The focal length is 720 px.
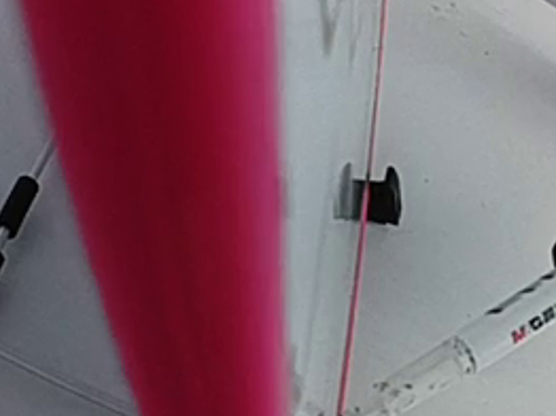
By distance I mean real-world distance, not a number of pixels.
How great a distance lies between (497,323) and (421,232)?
0.767 ft

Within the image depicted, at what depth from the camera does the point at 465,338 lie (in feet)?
0.476

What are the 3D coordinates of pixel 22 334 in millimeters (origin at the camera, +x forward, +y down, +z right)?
(263, 49, -98)

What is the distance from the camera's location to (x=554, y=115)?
51.5cm

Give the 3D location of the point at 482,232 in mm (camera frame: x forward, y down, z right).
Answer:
(396, 14, 115)

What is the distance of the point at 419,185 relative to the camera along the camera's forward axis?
401 millimetres

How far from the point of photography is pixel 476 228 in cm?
39.6

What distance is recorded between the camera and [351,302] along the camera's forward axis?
1.076ft

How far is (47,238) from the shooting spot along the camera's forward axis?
0.295 m

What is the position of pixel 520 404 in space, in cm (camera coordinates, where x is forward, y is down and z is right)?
(32.4, 9.4, 11.6)

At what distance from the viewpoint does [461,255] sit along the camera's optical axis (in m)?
0.377

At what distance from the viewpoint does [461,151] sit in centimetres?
44.0

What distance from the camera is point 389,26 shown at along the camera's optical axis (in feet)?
1.664
